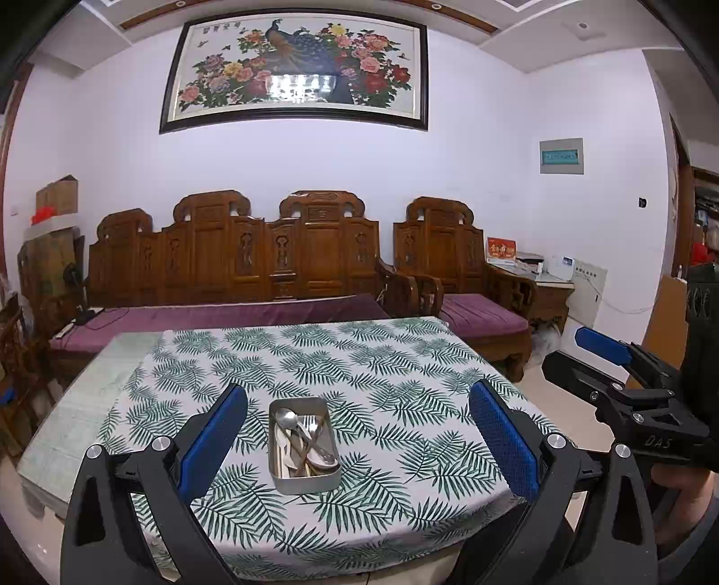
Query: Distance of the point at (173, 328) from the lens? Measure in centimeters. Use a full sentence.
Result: Along the camera's viewing axis, the point at (173, 328) is 116.1 centimeters out.
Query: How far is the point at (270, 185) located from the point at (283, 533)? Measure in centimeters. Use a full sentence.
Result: The distance separating the point at (270, 185) and the point at (283, 533) is roughly 167.9 centimeters.
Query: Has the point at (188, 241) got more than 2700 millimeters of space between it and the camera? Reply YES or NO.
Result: NO
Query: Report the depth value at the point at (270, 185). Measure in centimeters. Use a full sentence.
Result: The range from the camera to the point at (270, 185) is 151.5 centimeters.
